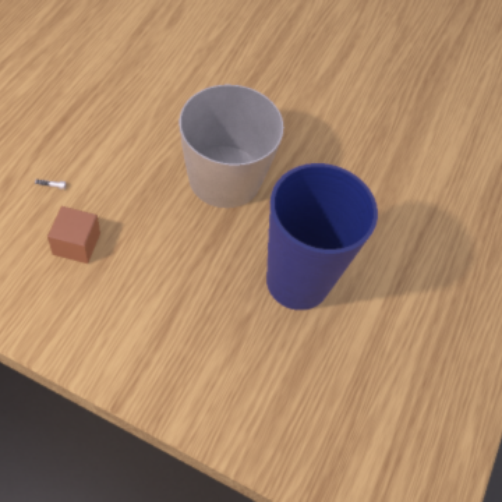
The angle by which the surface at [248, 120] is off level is 83 deg.
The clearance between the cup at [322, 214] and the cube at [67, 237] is 6 inches.
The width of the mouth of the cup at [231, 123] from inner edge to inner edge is 3 inches.
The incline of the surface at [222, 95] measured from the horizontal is 85 deg.
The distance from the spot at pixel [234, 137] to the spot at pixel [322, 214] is 5 inches.
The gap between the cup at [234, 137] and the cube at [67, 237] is 3 inches.
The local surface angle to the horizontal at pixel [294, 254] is 84 deg.
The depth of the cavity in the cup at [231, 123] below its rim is 3 inches.
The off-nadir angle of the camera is 31 deg.
